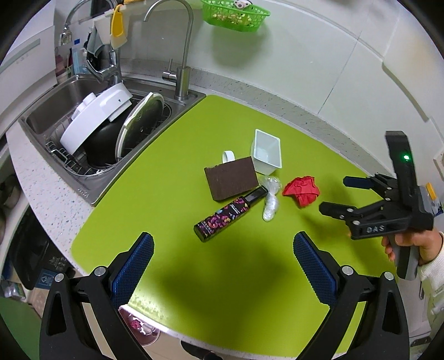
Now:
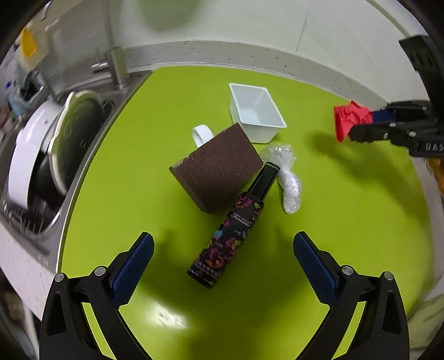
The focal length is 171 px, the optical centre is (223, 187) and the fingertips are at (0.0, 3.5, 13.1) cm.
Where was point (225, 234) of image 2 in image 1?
[223, 213]
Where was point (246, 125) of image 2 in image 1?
[255, 159]
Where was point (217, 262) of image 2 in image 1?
[214, 225]
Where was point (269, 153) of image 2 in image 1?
[264, 180]
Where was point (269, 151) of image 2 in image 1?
[264, 179]
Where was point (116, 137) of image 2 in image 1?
[171, 135]
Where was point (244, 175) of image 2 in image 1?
[244, 187]
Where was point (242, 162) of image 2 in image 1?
[246, 180]
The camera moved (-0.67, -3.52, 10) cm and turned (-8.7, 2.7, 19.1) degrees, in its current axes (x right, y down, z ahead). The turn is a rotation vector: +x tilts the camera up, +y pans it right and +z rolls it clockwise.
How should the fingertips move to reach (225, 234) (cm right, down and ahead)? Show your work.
Same point in image 1: (223, 213)
Lens distortion: small
With the camera's turn undone = (223, 213) rotated by (8.7, -2.7, -19.1) degrees = (219, 187)
Disparity in y = 187 - 234 = -47 px
Pixels from centre = 187 - 187 = 0 px
Depth = (focal length * move down - pixels from centre * move ahead) / disparity = (171 * (-3.52) - 0 * 10) / (-47) = (-601.92 - 0) / (-47) = -601.92 / (-47) = 12.8 cm
Right of the camera: about 0.2 cm
Down from the camera: about 3.7 cm
Offset = (right, down, depth) - fingertips = (0.2, 3.7, 12.8) - (0.0, 3.5, 13.1) = (0.2, 0.2, -0.3) cm
Between the fingers? yes
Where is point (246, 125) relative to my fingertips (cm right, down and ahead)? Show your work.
Same point in image 1: (255, 159)
Lens distortion: too large to triangulate
Depth by eye: about 16.1 cm
Right of the camera: about 2.2 cm
Down from the camera: about -6.2 cm
Offset = (right, down, depth) - fingertips = (2.2, -6.2, 16.1) - (0.0, 3.5, 13.1) = (2.2, -9.7, 3.0) cm
Between the fingers? no
